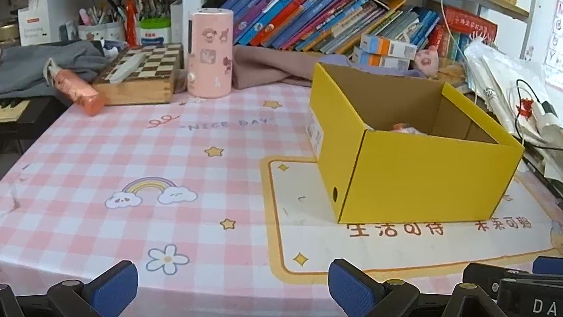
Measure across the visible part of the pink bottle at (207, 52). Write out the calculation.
Actual size ≈ 7.8 cm
Edge pixels: (188, 52), (232, 54)
Apparent size = √((232 − 188)² + (54 − 52)²) = 44 px
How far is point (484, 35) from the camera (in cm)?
69.1
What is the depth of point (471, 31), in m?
0.69
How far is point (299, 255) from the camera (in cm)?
31.0
